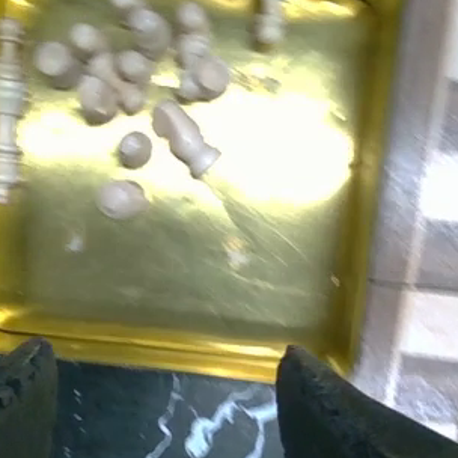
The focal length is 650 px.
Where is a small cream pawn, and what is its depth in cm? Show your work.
Pixel: (174, 125)
Edge pixels: (155, 106), (210, 166)
Size in pixels = √((210 − 155)² + (166 − 106)²) = 81 px
Real size ≈ 3.5 cm
Depth = focal length × real size / size in pixels = 650 × 3.5 / 81 = 28.1 cm
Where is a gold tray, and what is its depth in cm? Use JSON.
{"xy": [183, 288], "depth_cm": 30.7}
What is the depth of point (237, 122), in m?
0.296
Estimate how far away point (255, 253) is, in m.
0.303
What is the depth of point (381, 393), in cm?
28.6
